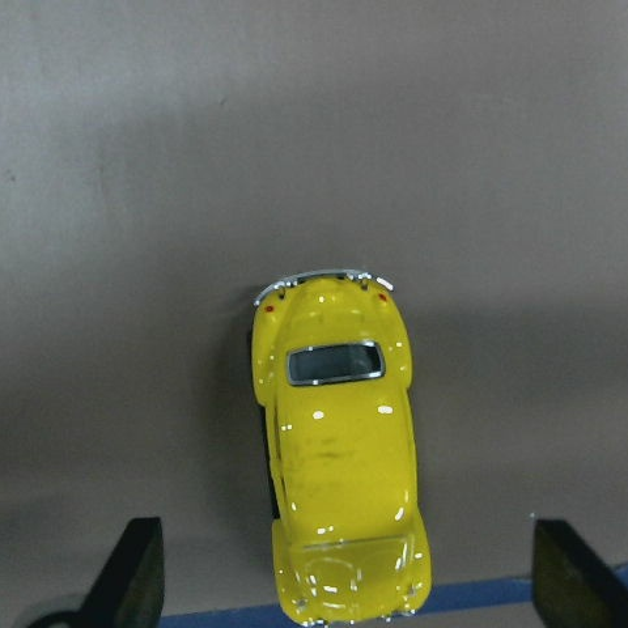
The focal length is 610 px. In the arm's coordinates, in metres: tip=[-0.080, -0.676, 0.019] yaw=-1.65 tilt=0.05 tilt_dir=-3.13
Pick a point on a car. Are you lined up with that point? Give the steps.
Car: pixel (331, 349)
Where the gripper would land: (342, 533)
Gap right in the picture ≈ -0.003 m
Gap up in the picture ≈ 0.048 m
Picture right, in the arm's axes = (cos(yaw), sin(yaw)) = (cos(-1.65), sin(-1.65)) = (-0.079, -0.997)
Picture up, in the arm's axes = (-sin(yaw), cos(yaw)) = (0.997, -0.079)
Move = gap right × picture right + gap up × picture up = -0.003 × (-0.079, -0.997) + 0.048 × (0.997, -0.079) = (0.048, -0.001) m
New position = tip + move = (-0.080, -0.676) + (0.048, -0.001) = (-0.032, -0.677) m
Length of the move = √(0.048² + (-0.001)²) = 0.048 m
Lined up (within 0.02 m)? 0.048 ≥ 0.02, so no
